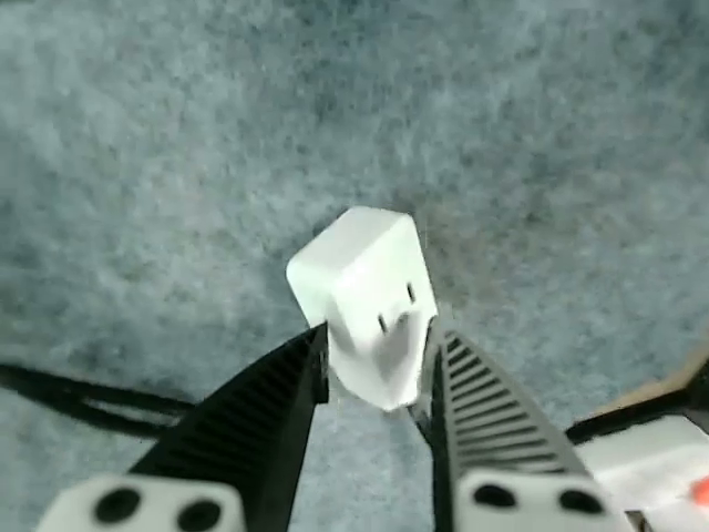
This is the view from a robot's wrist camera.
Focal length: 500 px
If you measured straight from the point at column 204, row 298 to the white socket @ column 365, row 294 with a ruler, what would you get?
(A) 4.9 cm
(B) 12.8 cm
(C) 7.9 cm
A

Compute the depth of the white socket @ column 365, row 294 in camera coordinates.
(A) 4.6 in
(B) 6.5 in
A

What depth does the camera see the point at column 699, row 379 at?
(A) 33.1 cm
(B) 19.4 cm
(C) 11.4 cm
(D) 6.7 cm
B

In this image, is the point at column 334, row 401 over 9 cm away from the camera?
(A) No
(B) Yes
B

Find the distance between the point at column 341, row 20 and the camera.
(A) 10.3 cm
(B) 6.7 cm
A

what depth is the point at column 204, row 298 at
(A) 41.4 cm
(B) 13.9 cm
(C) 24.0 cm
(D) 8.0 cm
B

